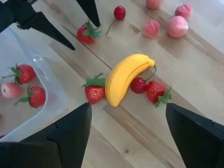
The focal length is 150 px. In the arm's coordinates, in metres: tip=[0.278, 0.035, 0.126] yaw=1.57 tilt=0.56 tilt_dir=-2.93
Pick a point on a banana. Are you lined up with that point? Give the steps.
Banana: pixel (126, 78)
Going straight down, the gripper lands at: (137, 111)
Offset right in the image ≈ -0.014 m
Offset up in the image ≈ 0.048 m
Image right, in the arm's axes = (cos(yaw), sin(yaw)) = (cos(1.57), sin(1.57)) = (0.001, 1.000)
Image up, in the arm's axes = (-sin(yaw), cos(yaw)) = (-1.000, 0.001)
Move = offset right × image right + offset up × image up = -0.014 × (0.001, 1.000) + 0.048 × (-1.000, 0.001) = (-0.048, -0.014) m
Goal = tip + move = (0.278, 0.035) + (-0.048, -0.014) = (0.230, 0.021) m
Length of the move = √((-0.048)² + (-0.014)²) = 0.050 m
Lined up (within 0.02 m)? 0.050 ≥ 0.02, so no
